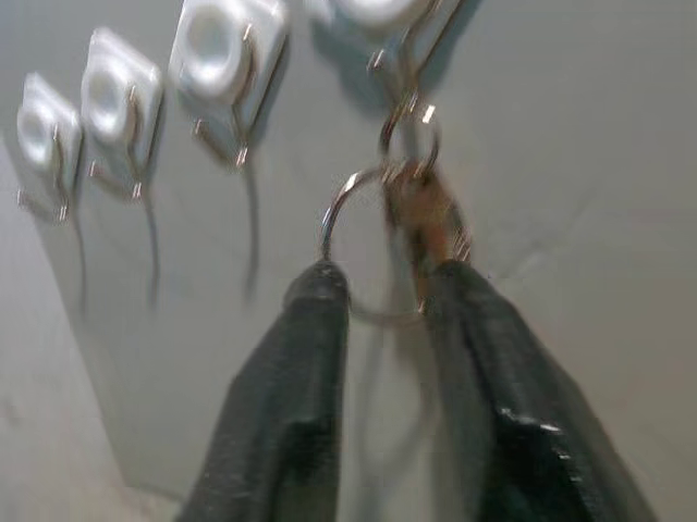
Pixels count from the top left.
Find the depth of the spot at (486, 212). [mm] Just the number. 119
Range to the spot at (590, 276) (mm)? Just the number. 111
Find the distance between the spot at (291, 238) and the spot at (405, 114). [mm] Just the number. 60
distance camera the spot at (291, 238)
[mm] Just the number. 157
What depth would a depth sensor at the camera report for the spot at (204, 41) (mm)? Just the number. 143
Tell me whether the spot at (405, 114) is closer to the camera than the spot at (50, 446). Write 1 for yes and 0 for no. 1
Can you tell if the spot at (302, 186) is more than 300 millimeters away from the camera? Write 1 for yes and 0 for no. 0
